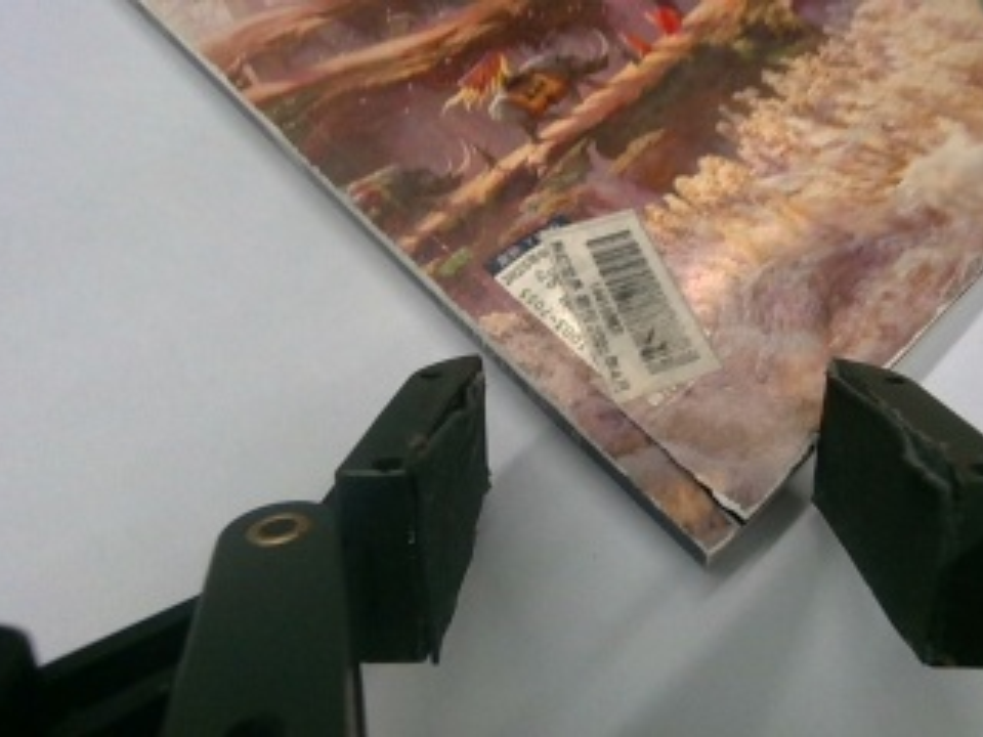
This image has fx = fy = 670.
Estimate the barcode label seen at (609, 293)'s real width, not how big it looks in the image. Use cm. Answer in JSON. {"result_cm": 1.9}
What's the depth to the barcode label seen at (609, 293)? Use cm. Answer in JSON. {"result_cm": 12.3}
